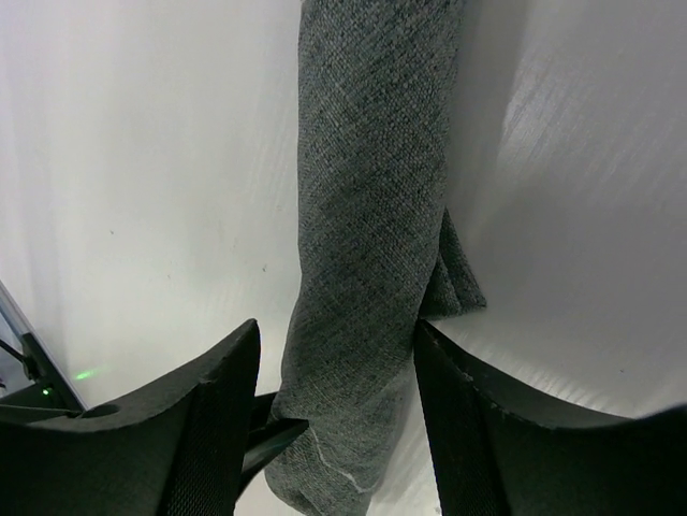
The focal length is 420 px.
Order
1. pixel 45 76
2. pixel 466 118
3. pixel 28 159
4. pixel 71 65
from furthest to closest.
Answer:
1. pixel 28 159
2. pixel 45 76
3. pixel 71 65
4. pixel 466 118

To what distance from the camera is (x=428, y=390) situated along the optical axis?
0.123m

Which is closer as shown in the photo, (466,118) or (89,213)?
(466,118)

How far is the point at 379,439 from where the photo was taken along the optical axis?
0.550 feet

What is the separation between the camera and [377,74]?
0.112m

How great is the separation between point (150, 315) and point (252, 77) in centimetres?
20.4

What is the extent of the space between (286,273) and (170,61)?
0.398 ft

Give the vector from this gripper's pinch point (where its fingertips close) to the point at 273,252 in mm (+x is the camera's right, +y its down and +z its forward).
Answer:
(-31, -24, 54)

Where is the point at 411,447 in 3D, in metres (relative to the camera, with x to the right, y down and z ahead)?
(0.031, 0.083, 0.184)

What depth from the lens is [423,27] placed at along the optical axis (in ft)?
0.356

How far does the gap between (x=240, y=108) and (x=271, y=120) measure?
0.063ft

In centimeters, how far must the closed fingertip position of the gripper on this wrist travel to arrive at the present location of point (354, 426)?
4.6

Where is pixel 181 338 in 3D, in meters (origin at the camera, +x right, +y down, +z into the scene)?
(-0.110, 0.054, 0.288)

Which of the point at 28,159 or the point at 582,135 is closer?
the point at 582,135

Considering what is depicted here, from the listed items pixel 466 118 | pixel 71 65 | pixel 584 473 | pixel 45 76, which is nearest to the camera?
pixel 584 473

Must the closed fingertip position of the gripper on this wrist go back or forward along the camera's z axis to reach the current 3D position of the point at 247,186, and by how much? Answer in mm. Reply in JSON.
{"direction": "forward", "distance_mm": 52}

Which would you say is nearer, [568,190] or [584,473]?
[584,473]

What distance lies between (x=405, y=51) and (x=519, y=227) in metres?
0.062

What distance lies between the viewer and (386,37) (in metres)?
0.109

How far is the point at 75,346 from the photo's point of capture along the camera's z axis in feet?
1.465

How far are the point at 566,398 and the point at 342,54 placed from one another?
4.95 inches

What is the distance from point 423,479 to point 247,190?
155 millimetres

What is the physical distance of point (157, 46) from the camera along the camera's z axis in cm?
21.1

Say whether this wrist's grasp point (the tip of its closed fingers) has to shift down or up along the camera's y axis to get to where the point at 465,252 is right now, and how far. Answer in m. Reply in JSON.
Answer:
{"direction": "up", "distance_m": 0.023}

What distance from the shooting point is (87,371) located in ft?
1.462

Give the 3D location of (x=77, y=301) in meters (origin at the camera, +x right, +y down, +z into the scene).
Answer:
(-0.253, 0.041, 0.400)

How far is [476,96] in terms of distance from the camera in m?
0.125
